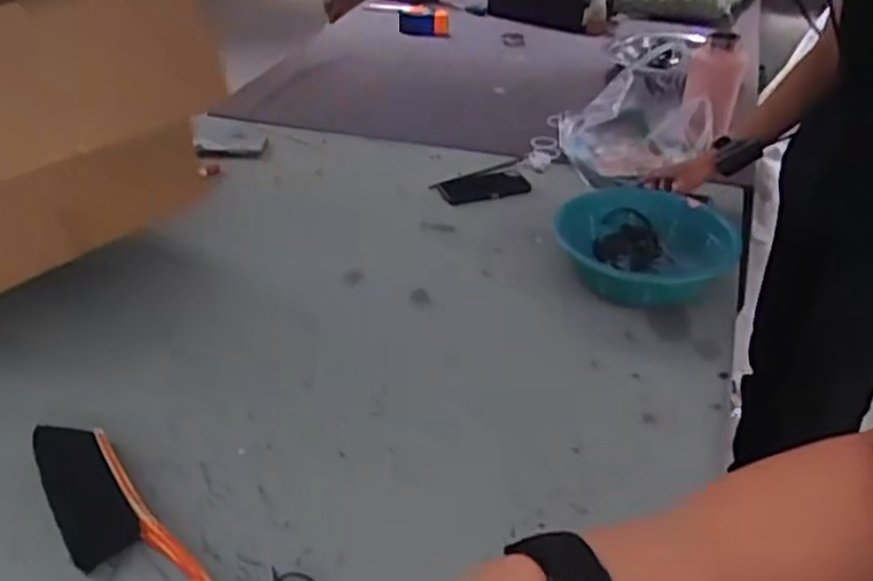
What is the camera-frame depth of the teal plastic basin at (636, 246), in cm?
120.7
